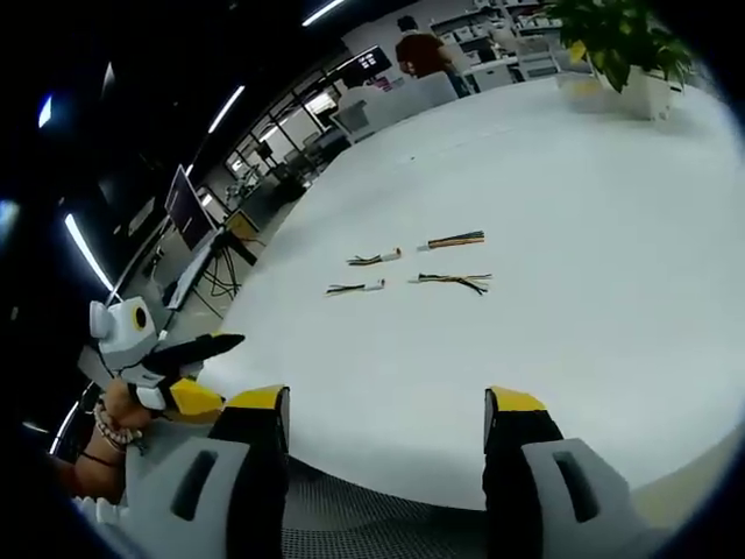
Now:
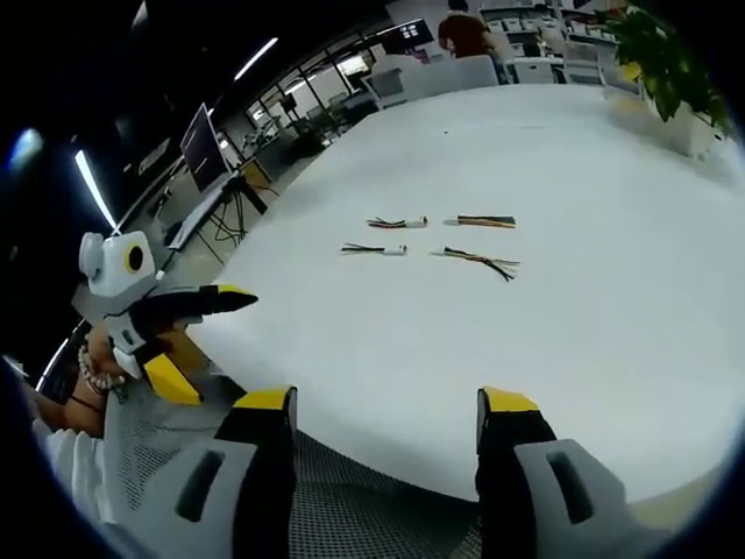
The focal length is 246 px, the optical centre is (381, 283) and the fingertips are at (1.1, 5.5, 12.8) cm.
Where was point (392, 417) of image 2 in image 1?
[395, 439]
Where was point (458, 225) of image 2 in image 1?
[430, 250]
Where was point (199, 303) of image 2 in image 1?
[198, 351]
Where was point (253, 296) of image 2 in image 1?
[241, 335]
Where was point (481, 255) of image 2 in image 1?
[453, 275]
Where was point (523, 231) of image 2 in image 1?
[492, 242]
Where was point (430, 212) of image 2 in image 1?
[402, 242]
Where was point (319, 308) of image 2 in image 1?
[312, 349]
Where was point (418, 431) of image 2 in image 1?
[423, 447]
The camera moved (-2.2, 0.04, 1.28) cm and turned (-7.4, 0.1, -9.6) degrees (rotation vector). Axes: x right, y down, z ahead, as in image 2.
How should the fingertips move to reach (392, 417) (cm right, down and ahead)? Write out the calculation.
Match in image 1: (395, 439)
Lens distortion: too large to triangulate
Estimated depth ≈ 17.0 cm
Right of the camera ≈ 0.9 cm
Down from the camera ≈ 10.4 cm
Offset = (right, down, depth) - fingertips = (0.9, 10.4, 17.0) - (1.1, 5.5, 12.8) = (-0.2, 4.9, 4.2) cm
If I closed now, would that point be between the fingertips? no
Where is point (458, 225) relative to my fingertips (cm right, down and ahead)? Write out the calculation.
Match in image 1: (430, 250)
Lens distortion: too large to triangulate
Estimated depth ≈ 26.9 cm
Right of the camera ≈ 9.0 cm
Down from the camera ≈ -6.6 cm
Offset = (right, down, depth) - fingertips = (9.0, -6.6, 26.9) - (1.1, 5.5, 12.8) = (7.9, -12.1, 14.1) cm
If I closed now, would that point be between the fingertips? no
